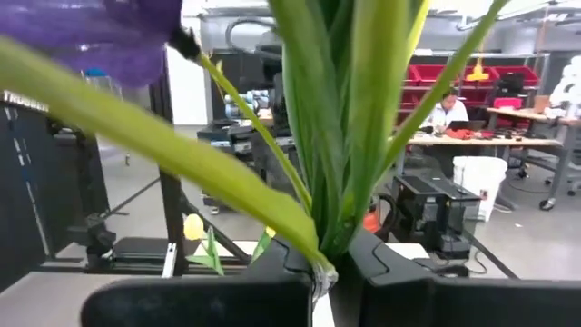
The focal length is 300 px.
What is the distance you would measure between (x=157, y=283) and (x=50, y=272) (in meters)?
2.889

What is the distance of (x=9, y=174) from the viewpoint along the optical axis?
2.006 meters

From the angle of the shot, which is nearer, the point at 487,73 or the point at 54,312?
the point at 54,312

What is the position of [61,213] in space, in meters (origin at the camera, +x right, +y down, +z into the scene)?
(-1.950, 0.413, 2.445)

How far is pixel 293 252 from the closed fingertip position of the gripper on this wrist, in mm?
42

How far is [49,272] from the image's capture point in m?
2.150

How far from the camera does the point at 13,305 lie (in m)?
1.847

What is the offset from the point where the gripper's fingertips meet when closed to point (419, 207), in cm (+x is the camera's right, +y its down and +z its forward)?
(99.8, 31.7, 219.4)

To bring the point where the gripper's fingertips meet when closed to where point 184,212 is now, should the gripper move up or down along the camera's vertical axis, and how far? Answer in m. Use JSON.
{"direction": "down", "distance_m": 0.107}

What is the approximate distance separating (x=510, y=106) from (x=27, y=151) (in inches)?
205.17

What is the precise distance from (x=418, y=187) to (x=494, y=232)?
1.052 m

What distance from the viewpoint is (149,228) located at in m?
2.788

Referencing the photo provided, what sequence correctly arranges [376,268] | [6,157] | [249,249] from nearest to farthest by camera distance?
[376,268]
[249,249]
[6,157]

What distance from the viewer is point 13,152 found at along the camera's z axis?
80.32 inches

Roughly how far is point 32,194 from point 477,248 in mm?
3603

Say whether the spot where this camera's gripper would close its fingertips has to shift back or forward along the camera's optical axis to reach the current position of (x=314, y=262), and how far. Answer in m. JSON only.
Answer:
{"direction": "back", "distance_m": 0.044}

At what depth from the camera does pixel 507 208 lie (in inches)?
127.33

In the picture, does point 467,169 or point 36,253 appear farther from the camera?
point 467,169

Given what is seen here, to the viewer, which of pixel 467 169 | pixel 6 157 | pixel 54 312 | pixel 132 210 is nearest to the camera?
pixel 54 312

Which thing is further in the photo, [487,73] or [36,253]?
[487,73]

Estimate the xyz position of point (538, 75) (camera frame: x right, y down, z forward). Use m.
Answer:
(3.647, -1.318, 4.281)

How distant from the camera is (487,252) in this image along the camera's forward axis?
2.424 m

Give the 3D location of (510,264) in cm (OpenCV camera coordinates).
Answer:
(171.8, 78.4, 227.6)

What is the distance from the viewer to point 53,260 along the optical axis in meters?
2.298

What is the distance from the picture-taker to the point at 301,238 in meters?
0.069

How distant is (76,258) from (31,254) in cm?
28.3

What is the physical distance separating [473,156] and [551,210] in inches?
41.73
